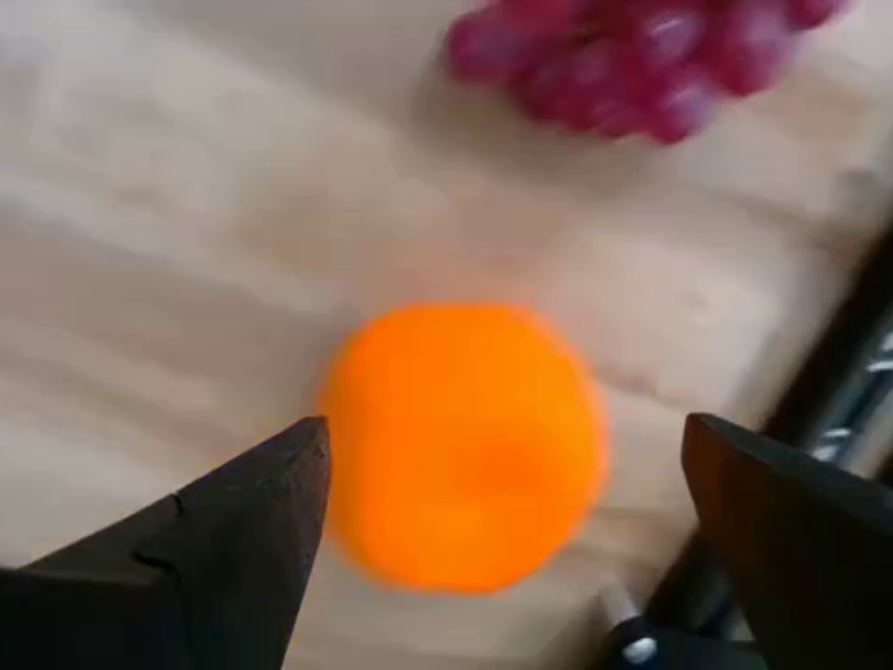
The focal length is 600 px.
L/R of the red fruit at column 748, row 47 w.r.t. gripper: right
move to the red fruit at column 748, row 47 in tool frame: right 2.1 inches, up 2.7 inches, forward 1.9 inches
